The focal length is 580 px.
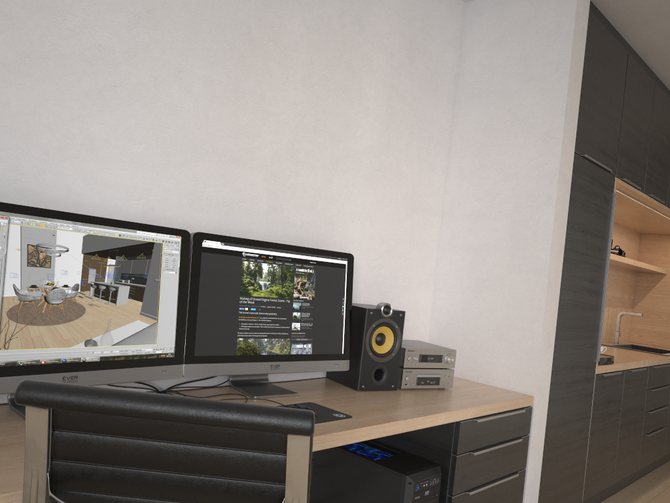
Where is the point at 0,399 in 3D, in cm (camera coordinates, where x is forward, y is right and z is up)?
(157, -90, -40)

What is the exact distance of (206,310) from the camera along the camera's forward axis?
1878 mm

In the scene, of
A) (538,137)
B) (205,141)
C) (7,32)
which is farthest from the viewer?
(538,137)

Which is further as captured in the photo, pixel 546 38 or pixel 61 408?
pixel 546 38

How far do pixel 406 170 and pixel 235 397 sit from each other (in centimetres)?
140

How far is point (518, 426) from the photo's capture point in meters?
2.52

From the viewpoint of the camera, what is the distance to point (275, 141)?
2.20m

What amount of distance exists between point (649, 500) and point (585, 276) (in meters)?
1.73

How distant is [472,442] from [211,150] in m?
1.46

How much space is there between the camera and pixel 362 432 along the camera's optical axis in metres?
1.75

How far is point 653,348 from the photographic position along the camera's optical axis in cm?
497

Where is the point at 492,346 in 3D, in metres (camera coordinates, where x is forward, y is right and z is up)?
(2.78, 0.75, -0.45)

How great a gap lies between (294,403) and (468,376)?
1.19 metres

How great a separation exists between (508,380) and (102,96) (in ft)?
6.84

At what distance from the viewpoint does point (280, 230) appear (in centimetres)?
225

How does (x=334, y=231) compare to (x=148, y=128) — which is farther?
(x=334, y=231)

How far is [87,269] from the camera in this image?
1.57 m

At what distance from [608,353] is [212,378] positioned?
304 cm

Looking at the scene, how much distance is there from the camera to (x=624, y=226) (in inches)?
202

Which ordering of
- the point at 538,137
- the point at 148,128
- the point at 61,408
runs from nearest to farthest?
the point at 61,408
the point at 148,128
the point at 538,137

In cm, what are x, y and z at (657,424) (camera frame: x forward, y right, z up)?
(413, 229, -123)

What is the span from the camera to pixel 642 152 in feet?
11.5

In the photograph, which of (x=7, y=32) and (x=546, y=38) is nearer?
(x=7, y=32)
